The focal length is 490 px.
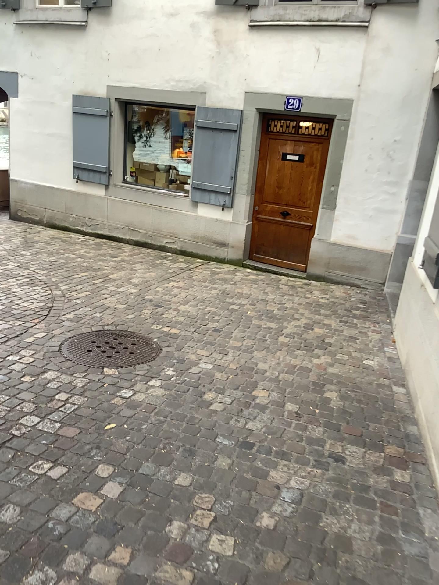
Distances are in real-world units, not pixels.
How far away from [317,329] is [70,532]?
303 centimetres

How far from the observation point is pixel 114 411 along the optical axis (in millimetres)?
2732

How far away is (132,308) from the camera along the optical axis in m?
4.53

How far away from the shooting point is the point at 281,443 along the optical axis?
8.39 feet

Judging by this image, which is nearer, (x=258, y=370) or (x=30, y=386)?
(x=30, y=386)

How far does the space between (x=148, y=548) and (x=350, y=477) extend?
1.03m

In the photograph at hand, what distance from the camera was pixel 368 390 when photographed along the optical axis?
3.28 m

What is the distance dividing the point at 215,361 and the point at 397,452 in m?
1.44

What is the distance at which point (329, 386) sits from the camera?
10.8ft

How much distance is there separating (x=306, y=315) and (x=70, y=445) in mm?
2935

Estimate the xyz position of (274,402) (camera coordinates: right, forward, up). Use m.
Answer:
(0.34, 3.01, -0.72)

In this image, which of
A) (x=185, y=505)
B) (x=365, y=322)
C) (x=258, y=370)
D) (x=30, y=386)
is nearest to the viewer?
(x=185, y=505)

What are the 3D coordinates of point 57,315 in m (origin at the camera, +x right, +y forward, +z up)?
(-1.38, 4.16, -0.25)

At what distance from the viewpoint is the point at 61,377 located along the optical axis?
308cm

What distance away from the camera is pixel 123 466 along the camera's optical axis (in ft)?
7.40

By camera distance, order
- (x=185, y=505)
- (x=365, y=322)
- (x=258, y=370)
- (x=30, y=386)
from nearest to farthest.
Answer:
(x=185, y=505) → (x=30, y=386) → (x=258, y=370) → (x=365, y=322)

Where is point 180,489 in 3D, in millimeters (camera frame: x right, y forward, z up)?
(-166, 2127, -888)

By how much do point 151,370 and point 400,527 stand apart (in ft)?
6.04

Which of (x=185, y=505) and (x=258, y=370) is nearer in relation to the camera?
(x=185, y=505)

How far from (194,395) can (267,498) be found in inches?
39.5

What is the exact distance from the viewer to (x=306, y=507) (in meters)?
2.08

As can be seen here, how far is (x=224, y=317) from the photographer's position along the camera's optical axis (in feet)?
14.8
